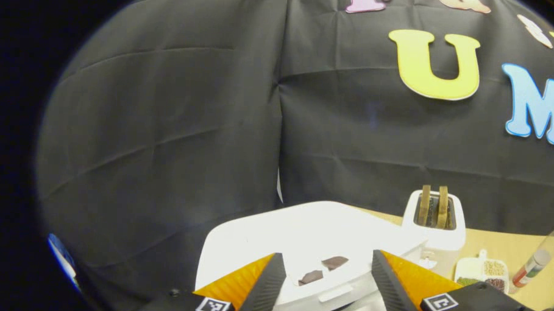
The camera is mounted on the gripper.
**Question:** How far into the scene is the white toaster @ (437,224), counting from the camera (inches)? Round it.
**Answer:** 10

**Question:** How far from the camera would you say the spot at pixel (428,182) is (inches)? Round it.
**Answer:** 21

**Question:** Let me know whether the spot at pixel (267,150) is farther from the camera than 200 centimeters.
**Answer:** No

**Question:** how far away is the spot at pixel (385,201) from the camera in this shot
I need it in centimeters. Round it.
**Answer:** 66

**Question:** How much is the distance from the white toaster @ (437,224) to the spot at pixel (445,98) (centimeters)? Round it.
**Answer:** 47

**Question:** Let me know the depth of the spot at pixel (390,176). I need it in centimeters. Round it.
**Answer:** 63

